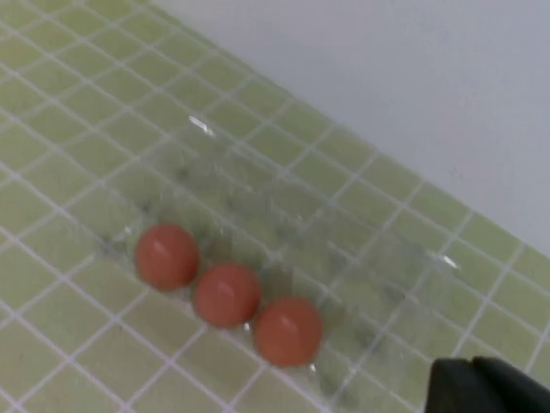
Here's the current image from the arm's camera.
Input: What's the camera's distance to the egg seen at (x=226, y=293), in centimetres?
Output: Depth: 36 cm.
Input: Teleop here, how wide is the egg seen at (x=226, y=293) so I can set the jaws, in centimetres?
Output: Maybe 4 cm.
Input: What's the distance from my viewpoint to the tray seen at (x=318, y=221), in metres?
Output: 0.48 m.
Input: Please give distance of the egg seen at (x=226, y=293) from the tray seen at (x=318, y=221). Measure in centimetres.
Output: roughly 15 cm
